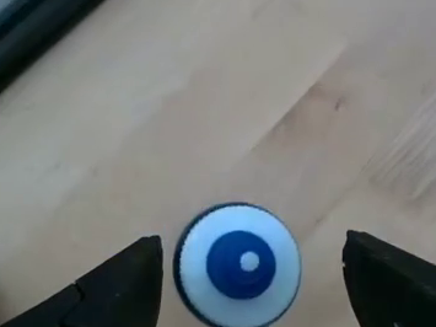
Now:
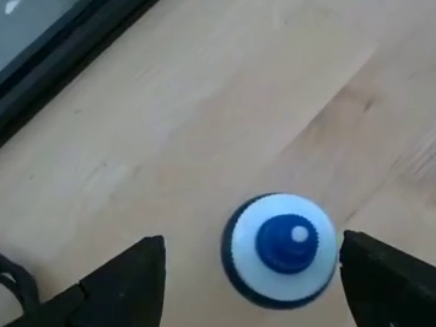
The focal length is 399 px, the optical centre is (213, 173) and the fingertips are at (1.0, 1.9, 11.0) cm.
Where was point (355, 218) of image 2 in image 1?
[324, 224]
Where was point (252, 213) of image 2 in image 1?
[203, 228]
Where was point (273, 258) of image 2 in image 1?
[224, 284]
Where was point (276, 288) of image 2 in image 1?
[230, 315]
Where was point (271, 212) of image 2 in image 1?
[224, 228]
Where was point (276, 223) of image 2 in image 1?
[228, 242]
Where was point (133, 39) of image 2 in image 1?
[91, 31]
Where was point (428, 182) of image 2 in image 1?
[399, 185]
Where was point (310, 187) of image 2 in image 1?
[275, 192]
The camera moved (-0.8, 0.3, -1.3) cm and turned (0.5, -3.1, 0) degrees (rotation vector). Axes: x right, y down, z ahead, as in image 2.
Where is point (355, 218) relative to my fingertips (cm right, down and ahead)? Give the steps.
Match in image 1: (324, 224)
Lens distortion: small
Without the rotation = (324, 224) rotated by (-0.5, 3.1, 0) degrees = (348, 228)
Shift in y = 228 - 218 = 10 px
Pixels from centre = 228 - 173 = 55 px
Depth = (focal length · move down - pixels from centre · move ahead) / shift = (399 · 0.3 - 55 · (-1.3)) / 10 = (119.7 - (-71.5)) / 10 = 191.2 / 10 = 19.1 cm
Right of the camera = (x - centre x) · depth / focal length = (355 - 213) · 19.1 / 399 = 6.8 cm
Down from the camera = (y - centre y) · depth / focal length = (218 - 173) · 19.1 / 399 = 2.2 cm
From the fingertips = (right, down, depth) - fingertips = (6.8, 2.2, 19.1) - (1.0, 1.9, 11.0) = (5.8, 0.3, 8.1) cm
Between the fingers? no
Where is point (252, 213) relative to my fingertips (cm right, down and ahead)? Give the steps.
Match in image 1: (203, 228)
Lens distortion: small
Without the rotation = (203, 228) rotated by (-0.5, 3.1, 0) degrees = (225, 232)
Shift in x = 225 - 252 = -27 px
Pixels from centre = 225 - 213 = 12 px
Depth = (focal length · move right - pixels from centre · move ahead) / shift = (399 · (-0.8) - 12 · (-1.3)) / (-27) = (-319.2 - (-15.6)) / (-27) = -303.6 / (-27) = 11.2 cm
Right of the camera = (x - centre x) · depth / focal length = (252 - 213) · 11.2 / 399 = 1.1 cm
Down from the camera = (y - centre y) · depth / focal length = (213 - 173) · 11.2 / 399 = 1.1 cm
From the fingertips = (right, down, depth) - fingertips = (1.1, 1.1, 11.2) - (1.0, 1.9, 11.0) = (0.1, -0.8, 0.2) cm
Between the fingers? maybe
